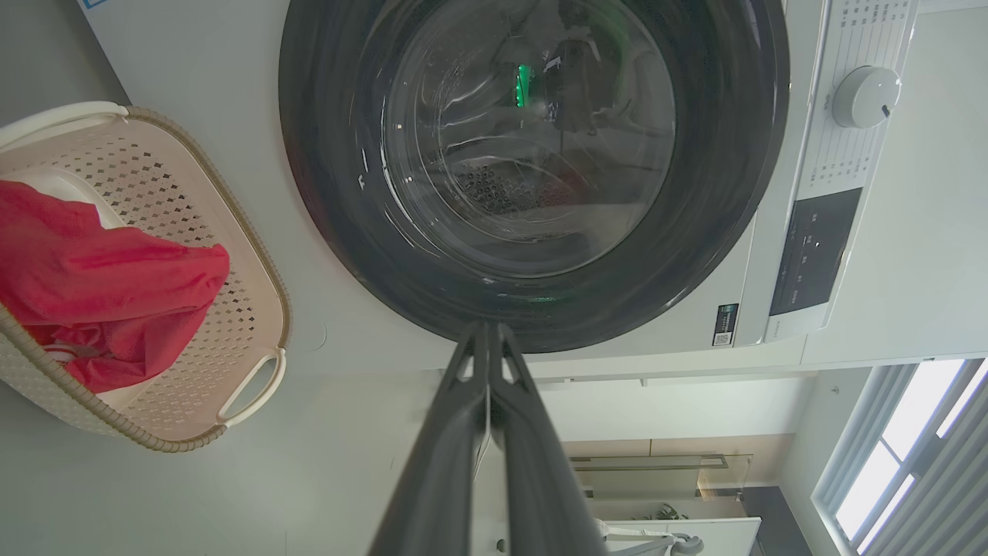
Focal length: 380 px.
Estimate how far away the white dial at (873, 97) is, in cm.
32.7
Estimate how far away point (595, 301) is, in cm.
39.9
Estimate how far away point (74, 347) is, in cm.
28.1
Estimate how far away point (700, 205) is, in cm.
34.4
